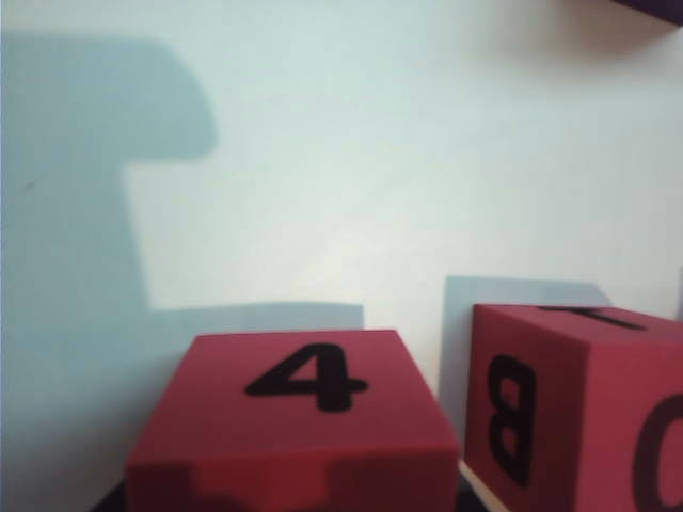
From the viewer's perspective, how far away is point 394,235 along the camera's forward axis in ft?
0.46

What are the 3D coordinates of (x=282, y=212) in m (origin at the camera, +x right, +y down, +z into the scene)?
(-0.019, -0.012, 0.134)

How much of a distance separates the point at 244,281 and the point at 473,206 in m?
0.07

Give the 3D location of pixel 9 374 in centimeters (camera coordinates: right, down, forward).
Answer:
(-8.6, 3.0, 12.2)

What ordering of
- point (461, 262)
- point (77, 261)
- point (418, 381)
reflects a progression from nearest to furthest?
point (418, 381) < point (77, 261) < point (461, 262)

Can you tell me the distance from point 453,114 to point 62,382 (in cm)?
12.9

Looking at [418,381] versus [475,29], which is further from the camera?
[475,29]

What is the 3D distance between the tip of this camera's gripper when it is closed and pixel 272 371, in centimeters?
1.7

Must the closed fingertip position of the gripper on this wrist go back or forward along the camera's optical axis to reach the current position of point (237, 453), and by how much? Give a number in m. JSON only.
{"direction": "back", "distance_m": 0.024}

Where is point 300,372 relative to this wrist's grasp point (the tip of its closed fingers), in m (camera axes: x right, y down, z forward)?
(-0.001, -0.014, 0.005)

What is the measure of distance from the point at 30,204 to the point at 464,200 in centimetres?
11.6

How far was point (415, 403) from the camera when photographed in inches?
3.51

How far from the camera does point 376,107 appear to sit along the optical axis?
5.39 inches

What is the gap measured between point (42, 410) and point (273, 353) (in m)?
0.07

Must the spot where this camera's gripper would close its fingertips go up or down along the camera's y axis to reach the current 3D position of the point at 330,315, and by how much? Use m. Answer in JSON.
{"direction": "up", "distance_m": 0.021}

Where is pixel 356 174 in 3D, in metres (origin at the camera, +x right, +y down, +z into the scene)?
(0.002, -0.024, 0.137)

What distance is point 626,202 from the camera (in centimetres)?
15.8

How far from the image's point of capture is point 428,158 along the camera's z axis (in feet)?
0.47

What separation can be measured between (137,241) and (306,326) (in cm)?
5.0

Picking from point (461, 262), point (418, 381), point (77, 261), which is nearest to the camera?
point (418, 381)

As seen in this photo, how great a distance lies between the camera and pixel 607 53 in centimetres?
15.2

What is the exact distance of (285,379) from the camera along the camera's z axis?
97mm

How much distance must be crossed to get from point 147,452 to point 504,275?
113 millimetres

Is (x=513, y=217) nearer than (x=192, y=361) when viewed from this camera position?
No

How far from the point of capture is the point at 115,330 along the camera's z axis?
0.13 m

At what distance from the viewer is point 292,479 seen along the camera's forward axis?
2.88 inches

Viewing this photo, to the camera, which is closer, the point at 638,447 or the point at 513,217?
the point at 638,447
